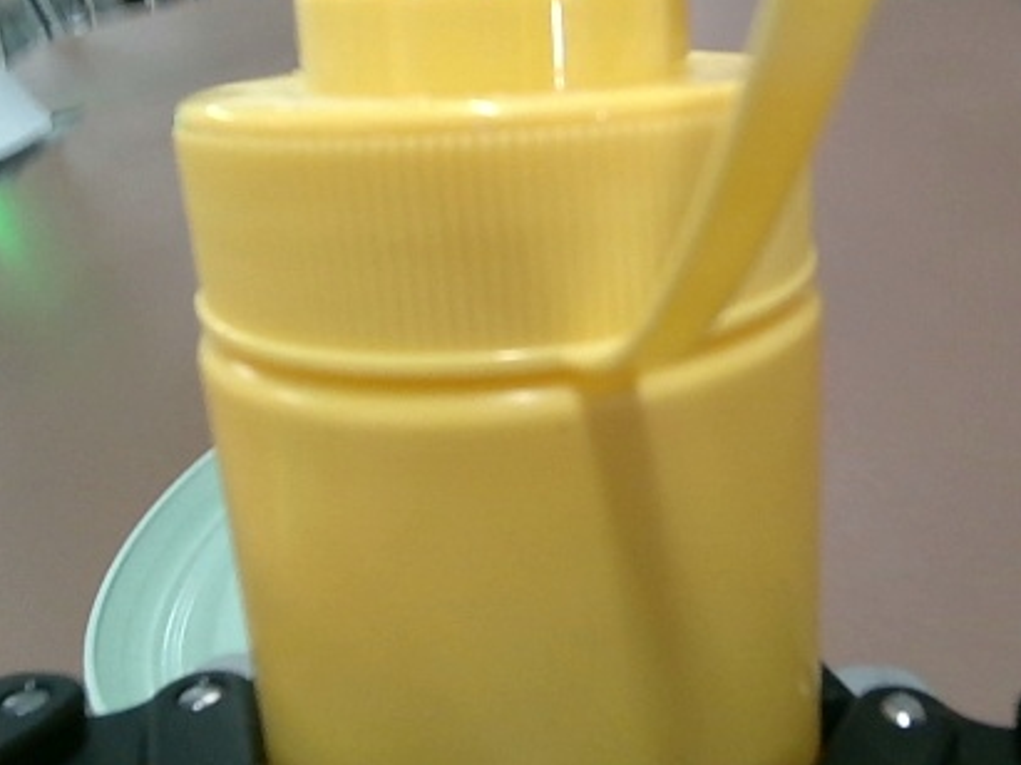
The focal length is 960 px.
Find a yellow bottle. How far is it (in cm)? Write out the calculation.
Pixel: (527, 567)
Edge pixels: (198, 293), (808, 225)
Size in pixels = √((808 - 198)² + (293 - 225)²) = 614 px
Physical size ≈ 5.4 cm
Depth = focal length × physical size / size in pixels = 960 × 5.4 / 614 = 8.4 cm
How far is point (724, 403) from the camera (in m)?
0.080
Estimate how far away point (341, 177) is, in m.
0.072
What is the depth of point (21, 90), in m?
1.001
